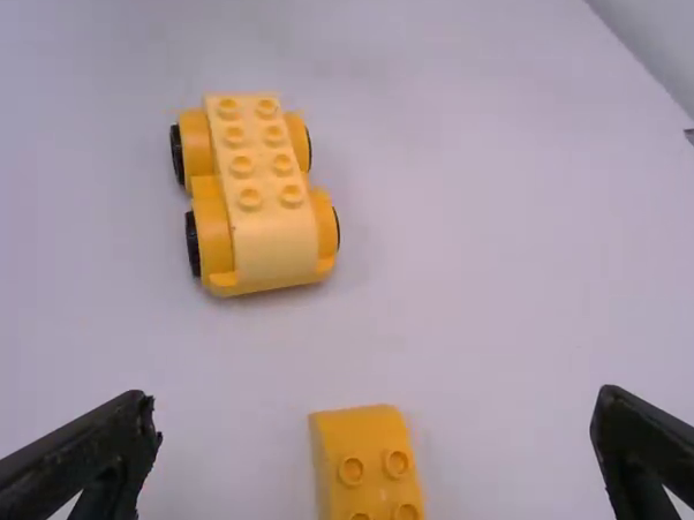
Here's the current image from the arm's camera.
In this camera frame, is the yellow block @ column 362, row 451 above or below where the gripper is pointing, i.e. should it move up or down?
(1) down
(2) up
-> 1
How far does the hand need to go straight ahead to be even with the yellow block @ column 362, row 451?
(1) 0.059 m
(2) 0.014 m
(3) 0.037 m
(4) 0.023 m
-> 3
Relative to my fingertips, how far to the side is the yellow block @ column 362, row 451?
-> 0.004 m left.
